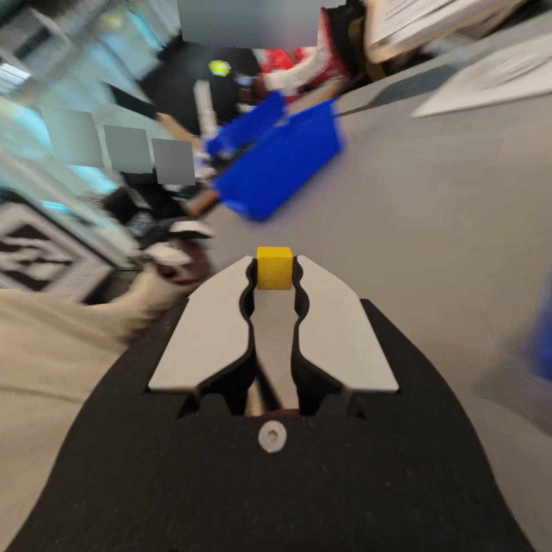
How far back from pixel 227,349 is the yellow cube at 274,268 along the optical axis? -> Roughly 0.057 m.
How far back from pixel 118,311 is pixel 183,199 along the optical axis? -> Roughly 0.582 m.
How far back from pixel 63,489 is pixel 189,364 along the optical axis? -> Roughly 0.023 m.
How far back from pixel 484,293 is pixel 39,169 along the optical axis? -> Roughly 3.663 m.
